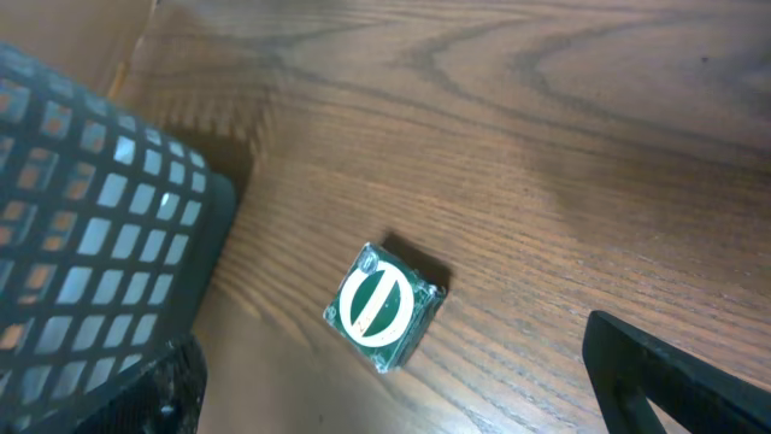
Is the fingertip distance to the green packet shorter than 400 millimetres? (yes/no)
yes
